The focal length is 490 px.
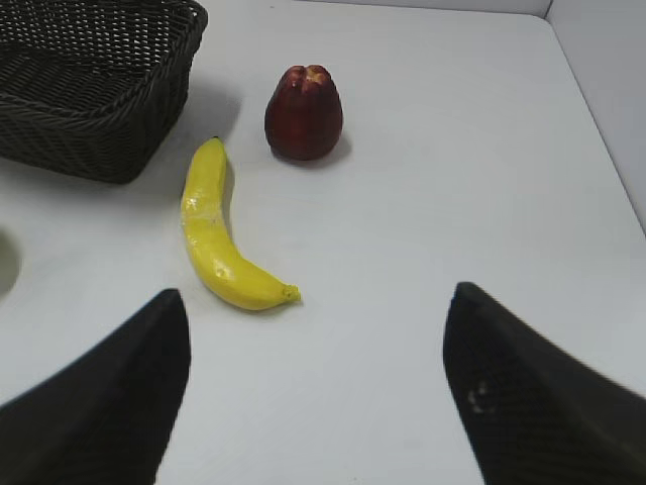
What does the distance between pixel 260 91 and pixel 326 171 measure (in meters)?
0.13

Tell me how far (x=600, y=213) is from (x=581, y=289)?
0.09m

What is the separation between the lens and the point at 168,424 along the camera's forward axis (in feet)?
0.35

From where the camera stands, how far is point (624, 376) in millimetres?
343

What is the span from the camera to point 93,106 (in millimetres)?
474

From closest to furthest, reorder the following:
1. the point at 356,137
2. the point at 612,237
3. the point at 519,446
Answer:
the point at 519,446
the point at 612,237
the point at 356,137

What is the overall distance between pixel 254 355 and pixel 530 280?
0.716 ft

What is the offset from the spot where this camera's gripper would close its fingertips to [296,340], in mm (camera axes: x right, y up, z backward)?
(-19, -56, -228)

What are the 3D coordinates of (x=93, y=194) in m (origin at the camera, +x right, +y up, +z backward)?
(-0.197, 0.025, -0.423)

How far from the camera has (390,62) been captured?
1.834 feet

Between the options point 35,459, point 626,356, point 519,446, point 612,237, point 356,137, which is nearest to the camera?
point 35,459

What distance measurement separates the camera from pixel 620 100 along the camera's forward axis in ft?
1.55

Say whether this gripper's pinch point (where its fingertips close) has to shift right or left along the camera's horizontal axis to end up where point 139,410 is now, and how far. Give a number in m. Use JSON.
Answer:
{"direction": "left", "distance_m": 0.033}

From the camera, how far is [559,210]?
0.43m

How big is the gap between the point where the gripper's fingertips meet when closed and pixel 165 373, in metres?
0.04

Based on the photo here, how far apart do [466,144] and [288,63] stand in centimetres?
21.7

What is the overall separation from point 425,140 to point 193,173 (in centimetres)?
22.2

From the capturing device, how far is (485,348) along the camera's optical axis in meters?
0.10

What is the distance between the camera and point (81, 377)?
81 mm

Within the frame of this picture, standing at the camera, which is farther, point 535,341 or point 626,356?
point 626,356

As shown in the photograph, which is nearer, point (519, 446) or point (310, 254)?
point (519, 446)

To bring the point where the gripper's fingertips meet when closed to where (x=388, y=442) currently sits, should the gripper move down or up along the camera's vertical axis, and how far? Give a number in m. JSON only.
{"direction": "down", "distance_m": 0.110}

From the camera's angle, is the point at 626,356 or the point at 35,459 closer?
the point at 35,459

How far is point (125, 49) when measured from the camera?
1.609 feet

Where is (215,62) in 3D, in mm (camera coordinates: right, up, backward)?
(-120, 177, -545)

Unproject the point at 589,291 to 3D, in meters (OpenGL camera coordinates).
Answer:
(0.203, -0.052, -0.383)

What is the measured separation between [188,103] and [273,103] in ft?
0.39
